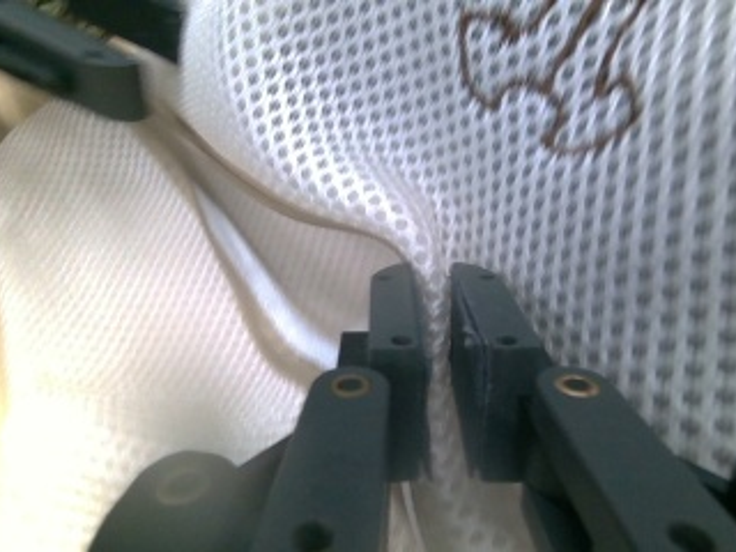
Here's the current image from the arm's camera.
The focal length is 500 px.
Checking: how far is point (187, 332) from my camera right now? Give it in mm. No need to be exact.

Approx. 163 millimeters.

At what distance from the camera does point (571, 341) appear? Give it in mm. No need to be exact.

Approx. 92 millimeters.

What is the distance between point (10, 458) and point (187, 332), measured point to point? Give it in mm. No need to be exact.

Approx. 72 millimeters.

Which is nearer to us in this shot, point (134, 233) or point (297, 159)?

Point (297, 159).

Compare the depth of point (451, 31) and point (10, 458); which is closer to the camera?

Point (451, 31).

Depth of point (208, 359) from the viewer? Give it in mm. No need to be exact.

Approx. 157 millimeters.

